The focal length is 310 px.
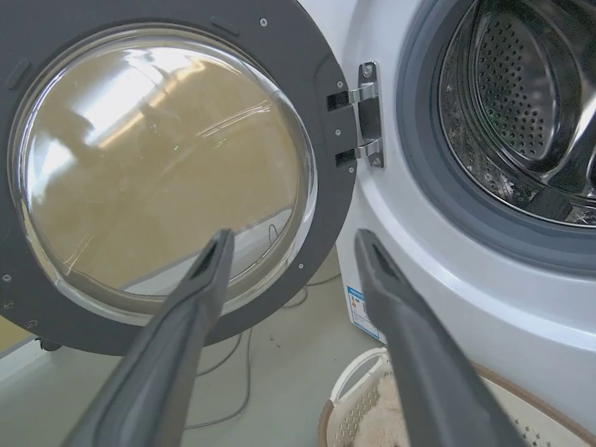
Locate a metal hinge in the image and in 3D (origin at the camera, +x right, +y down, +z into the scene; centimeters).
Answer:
[361, 118], at (8.8, -14.4, 42.0)

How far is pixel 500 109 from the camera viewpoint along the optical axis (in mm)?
643

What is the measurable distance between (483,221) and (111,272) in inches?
17.34

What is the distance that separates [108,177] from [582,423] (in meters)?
0.616

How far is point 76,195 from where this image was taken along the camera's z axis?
288 mm

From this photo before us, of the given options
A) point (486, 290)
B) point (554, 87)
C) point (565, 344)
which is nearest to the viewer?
point (565, 344)

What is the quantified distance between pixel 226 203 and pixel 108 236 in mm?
128

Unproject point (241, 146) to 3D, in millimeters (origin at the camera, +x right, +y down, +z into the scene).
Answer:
(-62, -84, 330)

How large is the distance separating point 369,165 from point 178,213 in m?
0.289

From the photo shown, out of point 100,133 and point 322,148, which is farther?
point 322,148

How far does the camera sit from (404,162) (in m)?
0.422

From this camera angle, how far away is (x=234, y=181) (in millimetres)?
338

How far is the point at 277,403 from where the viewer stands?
0.602 m

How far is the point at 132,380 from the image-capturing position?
6.0cm

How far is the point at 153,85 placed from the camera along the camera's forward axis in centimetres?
28.6

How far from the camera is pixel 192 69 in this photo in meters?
0.294

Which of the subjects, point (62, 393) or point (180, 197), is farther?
point (62, 393)

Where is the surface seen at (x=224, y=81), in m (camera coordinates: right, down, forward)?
(-0.076, -0.146, 0.307)
